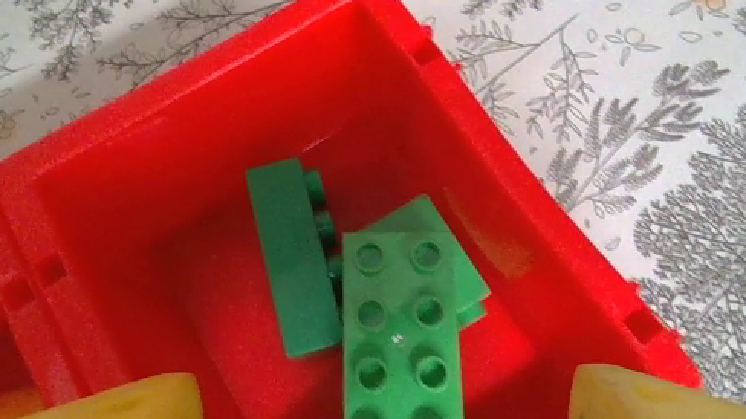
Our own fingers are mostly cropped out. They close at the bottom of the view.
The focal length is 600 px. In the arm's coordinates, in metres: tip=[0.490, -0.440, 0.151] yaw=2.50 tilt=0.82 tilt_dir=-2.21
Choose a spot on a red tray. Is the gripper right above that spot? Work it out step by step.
Red tray: pixel (110, 181)
Where the gripper would land: (386, 404)
Gap right in the picture ≈ -0.079 m
Gap up in the picture ≈ 0.061 m
Picture right, in the arm's axes = (cos(yaw), sin(yaw)) = (cos(2.50), sin(2.50)) = (-0.801, 0.598)
Picture up, in the arm's axes = (-sin(yaw), cos(yaw)) = (-0.598, -0.801)
Move = gap right * picture right + gap up * picture up = -0.079 * (-0.801, 0.598) + 0.061 * (-0.598, -0.801) = (0.027, -0.096) m
Target = tip + move = (0.490, -0.440) + (0.027, -0.096) = (0.517, -0.536) m
Length of the move = sqrt(0.027^2 + (-0.096)^2) = 0.100 m
Lined up (within 0.02 m)? 0.100 >= 0.02, so no
